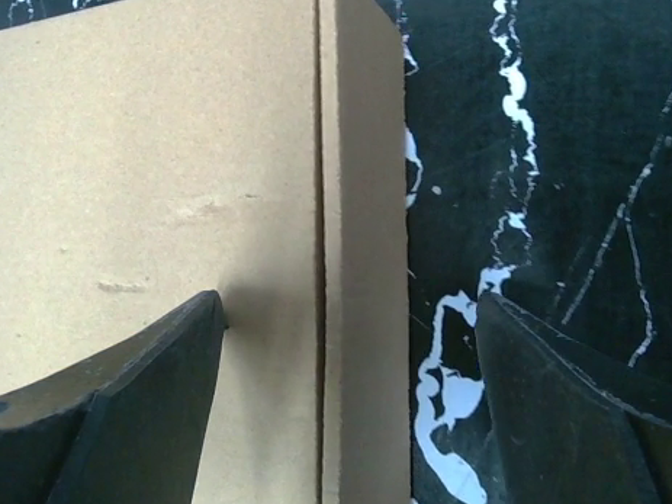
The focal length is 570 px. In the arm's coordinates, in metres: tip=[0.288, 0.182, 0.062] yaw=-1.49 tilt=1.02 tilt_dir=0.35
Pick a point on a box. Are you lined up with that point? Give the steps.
Box: pixel (102, 164)
Going straight down, the gripper lands at: (347, 306)
Gap right in the image ≈ -0.070 m
Gap up in the image ≈ 0.042 m
Image right, in the arm's axes = (cos(yaw), sin(yaw)) = (cos(-1.49), sin(-1.49)) = (0.081, -0.997)
Image up, in the arm's axes = (-sin(yaw), cos(yaw)) = (0.997, 0.081)
Move = gap right × image right + gap up × image up = -0.070 × (0.081, -0.997) + 0.042 × (0.997, 0.081) = (0.036, 0.073) m
Goal = tip + move = (0.288, 0.182) + (0.036, 0.073) = (0.324, 0.255) m
Distance to move = √(0.036² + 0.073²) = 0.081 m
Lined up (within 0.02 m)? 0.081 ≥ 0.02, so no
